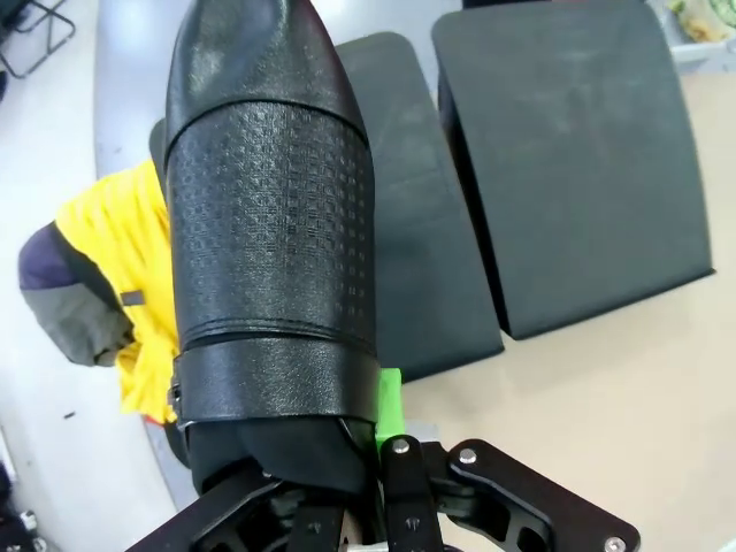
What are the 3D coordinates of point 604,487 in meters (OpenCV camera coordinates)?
(0.242, 0.211, 0.345)

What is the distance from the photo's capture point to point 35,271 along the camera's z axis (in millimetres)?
575

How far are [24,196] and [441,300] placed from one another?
2.141 meters

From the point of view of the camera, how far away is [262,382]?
0.096m

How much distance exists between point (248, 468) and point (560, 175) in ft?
0.928

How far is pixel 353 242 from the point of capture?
0.114 metres

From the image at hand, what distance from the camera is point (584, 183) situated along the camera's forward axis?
0.925 ft

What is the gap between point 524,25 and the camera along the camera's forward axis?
259mm

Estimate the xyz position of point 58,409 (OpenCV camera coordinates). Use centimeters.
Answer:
(-138.4, 56.8, 142.8)

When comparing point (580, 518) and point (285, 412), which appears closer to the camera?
point (580, 518)

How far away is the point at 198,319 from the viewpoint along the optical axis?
0.102 metres

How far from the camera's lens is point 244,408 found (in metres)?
0.095

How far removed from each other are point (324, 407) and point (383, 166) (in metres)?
0.214

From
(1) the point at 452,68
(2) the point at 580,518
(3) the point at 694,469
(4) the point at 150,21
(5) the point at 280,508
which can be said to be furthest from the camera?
(4) the point at 150,21

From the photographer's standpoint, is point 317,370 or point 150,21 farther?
point 150,21

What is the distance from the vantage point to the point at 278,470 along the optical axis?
9.5cm

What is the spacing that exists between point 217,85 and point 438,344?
9.60 inches
